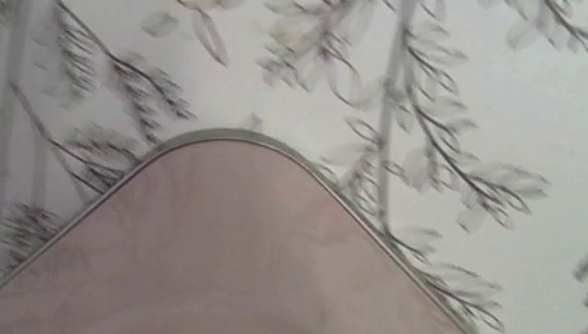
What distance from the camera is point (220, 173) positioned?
0.110m

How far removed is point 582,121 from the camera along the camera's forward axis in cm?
11.2

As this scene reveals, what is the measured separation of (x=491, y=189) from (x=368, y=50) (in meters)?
0.033

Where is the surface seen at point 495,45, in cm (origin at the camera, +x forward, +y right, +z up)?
(10.6, 3.1, 1.9)

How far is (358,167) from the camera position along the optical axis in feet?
0.377

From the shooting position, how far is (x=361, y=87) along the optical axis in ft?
0.355

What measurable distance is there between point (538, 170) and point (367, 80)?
0.108 feet

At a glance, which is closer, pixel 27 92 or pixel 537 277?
pixel 27 92

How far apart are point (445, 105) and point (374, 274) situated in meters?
0.032

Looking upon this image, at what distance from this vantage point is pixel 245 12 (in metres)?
0.101

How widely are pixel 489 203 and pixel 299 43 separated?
4.4 cm

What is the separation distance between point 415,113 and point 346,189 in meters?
0.018

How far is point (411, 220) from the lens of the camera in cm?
12.0

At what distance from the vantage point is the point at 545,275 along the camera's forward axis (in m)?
0.126

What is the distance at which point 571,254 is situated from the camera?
12.4 cm

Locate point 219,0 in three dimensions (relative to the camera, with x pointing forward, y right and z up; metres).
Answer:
(0.100, -0.012, 0.026)

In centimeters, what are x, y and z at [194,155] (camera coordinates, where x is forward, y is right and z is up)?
(11.1, -1.8, 0.2)

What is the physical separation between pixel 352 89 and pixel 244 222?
0.094 ft

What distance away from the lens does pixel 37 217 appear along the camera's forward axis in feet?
0.385

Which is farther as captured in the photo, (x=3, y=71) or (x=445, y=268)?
(x=445, y=268)

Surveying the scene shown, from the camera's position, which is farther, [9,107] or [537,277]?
[537,277]
